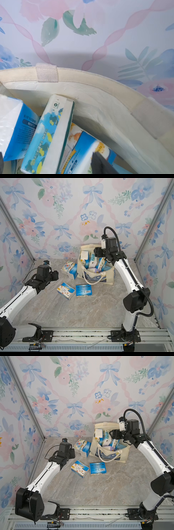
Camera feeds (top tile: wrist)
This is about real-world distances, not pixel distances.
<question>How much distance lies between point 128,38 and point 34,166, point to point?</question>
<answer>31.9 centimetres</answer>
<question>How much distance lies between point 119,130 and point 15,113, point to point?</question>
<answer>18.1 centimetres</answer>
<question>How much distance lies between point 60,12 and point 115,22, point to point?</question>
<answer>12.6 centimetres</answer>
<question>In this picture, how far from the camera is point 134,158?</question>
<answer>25.6 centimetres</answer>
